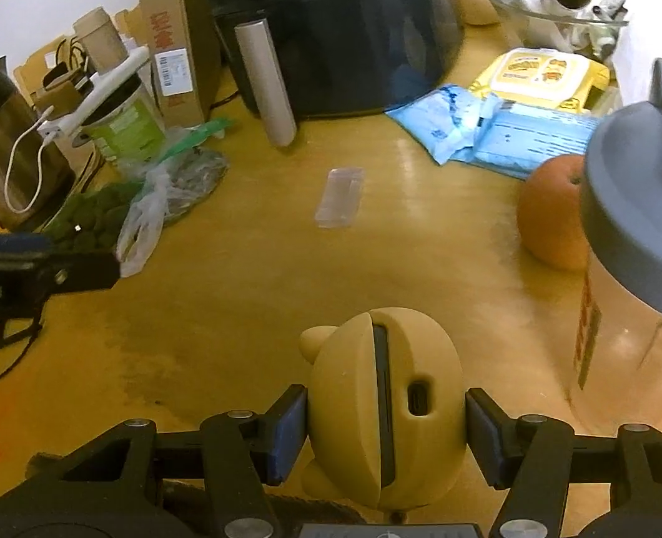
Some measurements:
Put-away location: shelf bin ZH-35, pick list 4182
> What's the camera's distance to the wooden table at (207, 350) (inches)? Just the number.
14.0
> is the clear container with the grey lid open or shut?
Shut, lid on.
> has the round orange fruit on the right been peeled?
No, not peeled.
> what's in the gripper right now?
It's holding a rounded yellow plastic object with a dark slot down the front.
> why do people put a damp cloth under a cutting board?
It stops the board from sliding around while you cut.
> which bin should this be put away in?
It should go in shelf bin ZH-35.
